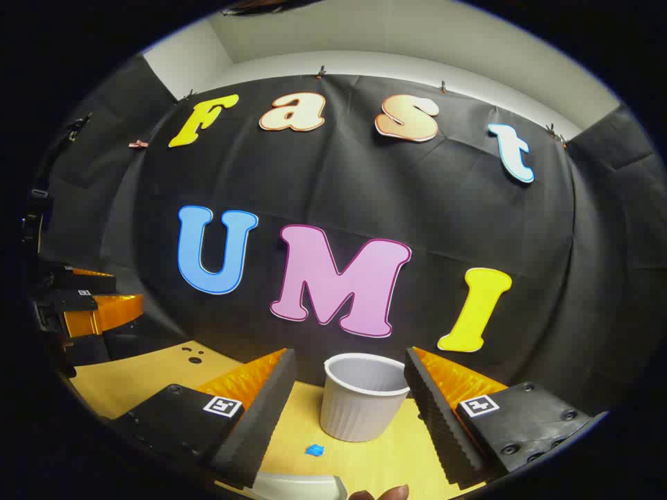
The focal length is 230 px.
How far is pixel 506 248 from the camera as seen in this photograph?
46.5 cm

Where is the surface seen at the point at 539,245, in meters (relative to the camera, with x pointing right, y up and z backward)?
(0.599, 0.021, -0.440)

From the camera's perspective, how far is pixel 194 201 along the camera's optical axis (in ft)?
2.10

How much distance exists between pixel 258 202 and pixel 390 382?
2.101ft

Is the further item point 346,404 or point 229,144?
point 229,144

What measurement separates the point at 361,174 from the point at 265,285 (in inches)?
16.99

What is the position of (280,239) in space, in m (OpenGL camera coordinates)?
(-0.144, 0.033, -0.587)

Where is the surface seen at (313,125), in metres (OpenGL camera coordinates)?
(-0.070, 0.427, -0.572)

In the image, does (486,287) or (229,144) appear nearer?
(486,287)

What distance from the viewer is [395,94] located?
1.732ft

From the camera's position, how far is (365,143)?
0.55 meters

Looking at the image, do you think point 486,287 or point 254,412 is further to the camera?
point 486,287

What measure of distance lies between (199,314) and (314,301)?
17.77 inches

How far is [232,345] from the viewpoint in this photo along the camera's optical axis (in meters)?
0.64

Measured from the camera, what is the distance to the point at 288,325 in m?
0.59

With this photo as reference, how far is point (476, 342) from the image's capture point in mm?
475

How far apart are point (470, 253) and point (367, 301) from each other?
29.9cm

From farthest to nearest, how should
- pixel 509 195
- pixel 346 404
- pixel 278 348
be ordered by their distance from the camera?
pixel 278 348
pixel 509 195
pixel 346 404

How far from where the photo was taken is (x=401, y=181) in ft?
1.72

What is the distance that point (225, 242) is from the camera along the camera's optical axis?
612 millimetres

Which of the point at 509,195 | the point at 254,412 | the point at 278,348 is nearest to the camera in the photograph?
the point at 254,412

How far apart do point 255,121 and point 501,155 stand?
0.80 metres

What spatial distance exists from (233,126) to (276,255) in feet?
1.81
